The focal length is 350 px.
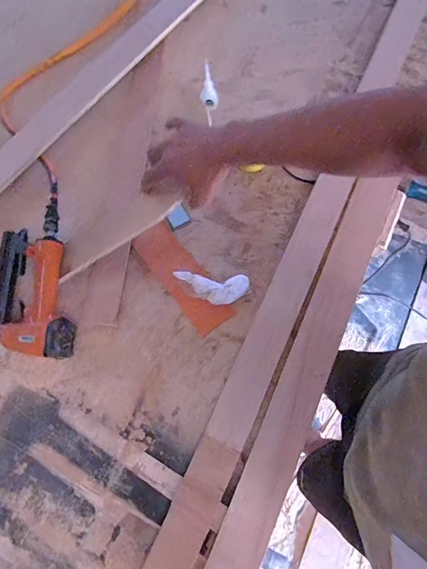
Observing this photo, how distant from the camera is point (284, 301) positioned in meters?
0.605

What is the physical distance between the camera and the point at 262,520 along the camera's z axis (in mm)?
505

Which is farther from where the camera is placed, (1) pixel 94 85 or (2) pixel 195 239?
(1) pixel 94 85

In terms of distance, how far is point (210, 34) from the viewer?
759mm

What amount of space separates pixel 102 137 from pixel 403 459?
2.374 ft

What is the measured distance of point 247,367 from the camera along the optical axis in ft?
1.916

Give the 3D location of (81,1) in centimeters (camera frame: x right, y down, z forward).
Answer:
(-43.7, -93.6, 115.1)

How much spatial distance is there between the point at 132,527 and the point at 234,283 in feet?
1.332

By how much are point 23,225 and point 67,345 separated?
0.245 meters

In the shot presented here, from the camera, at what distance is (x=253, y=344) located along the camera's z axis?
594mm

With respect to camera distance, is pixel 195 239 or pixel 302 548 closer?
pixel 195 239

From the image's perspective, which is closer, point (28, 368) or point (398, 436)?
point (398, 436)

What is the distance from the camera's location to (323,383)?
1.870ft

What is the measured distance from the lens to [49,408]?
575 millimetres

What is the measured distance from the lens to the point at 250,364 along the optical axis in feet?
1.921

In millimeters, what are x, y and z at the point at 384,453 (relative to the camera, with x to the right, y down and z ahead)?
(169, 167, 345)

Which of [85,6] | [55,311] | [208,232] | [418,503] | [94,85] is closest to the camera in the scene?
[418,503]

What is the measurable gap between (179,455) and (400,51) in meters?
0.959

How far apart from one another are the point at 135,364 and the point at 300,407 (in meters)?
0.279

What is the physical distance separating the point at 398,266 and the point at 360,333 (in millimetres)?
323

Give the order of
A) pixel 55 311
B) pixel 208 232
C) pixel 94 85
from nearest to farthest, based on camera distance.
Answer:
pixel 55 311 < pixel 208 232 < pixel 94 85

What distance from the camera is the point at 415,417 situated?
0.313 m

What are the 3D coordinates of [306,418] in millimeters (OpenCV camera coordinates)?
(149, 214, 555)
